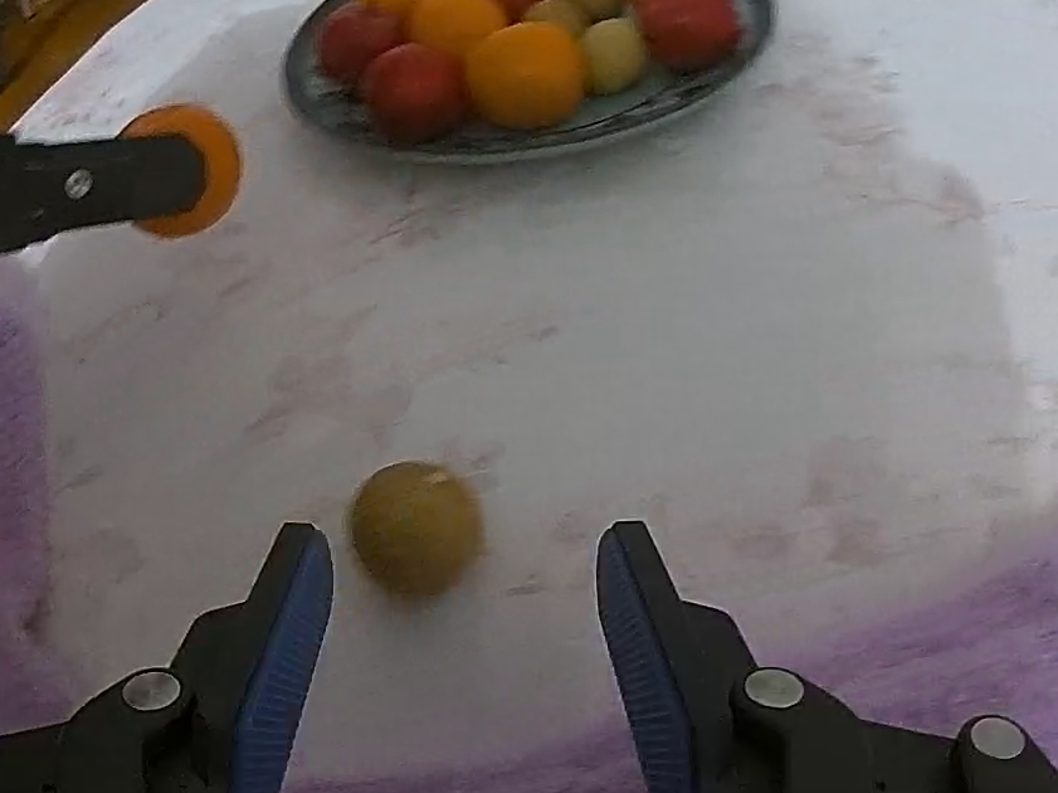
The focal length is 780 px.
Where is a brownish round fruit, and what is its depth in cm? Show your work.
Position in the image: (415, 526)
Edges: (371, 475), (461, 580)
Size in the image = √((461 − 371)² + (580 − 475)²) = 138 px
Actual size ≈ 2.6 cm
Distance from the camera = focal length × actual size / size in the image = 780 × 2.6 / 138 = 14.7 cm
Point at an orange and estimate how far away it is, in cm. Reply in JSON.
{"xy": [224, 174], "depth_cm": 18.1}
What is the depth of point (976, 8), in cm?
24.1
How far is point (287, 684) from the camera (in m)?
0.09
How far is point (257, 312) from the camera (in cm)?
21.4
